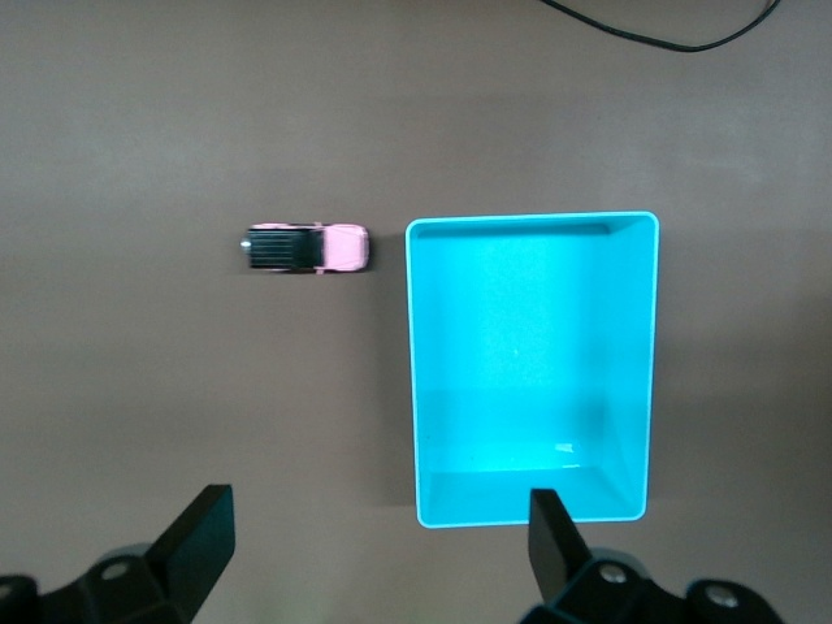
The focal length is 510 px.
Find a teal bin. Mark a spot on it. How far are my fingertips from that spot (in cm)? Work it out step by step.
Where the fingertips would meet: at (386, 497), depth ≈ 16.4 cm
Teal bin: at (533, 308), depth ≈ 59.0 cm
Ahead = object depth - fingertip depth = 59.0 - 16.4 = 42.6 cm
Right of the fingertips ≈ 14.5 cm
Down from the fingertips ≈ -6.6 cm
Straight-line distance = √(ahead² + right² + down²) = √(42.6² + 14.5² + (-6.6)²) = 45.5 cm
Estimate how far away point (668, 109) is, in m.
0.548
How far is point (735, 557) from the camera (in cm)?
64.5
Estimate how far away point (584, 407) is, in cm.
61.1
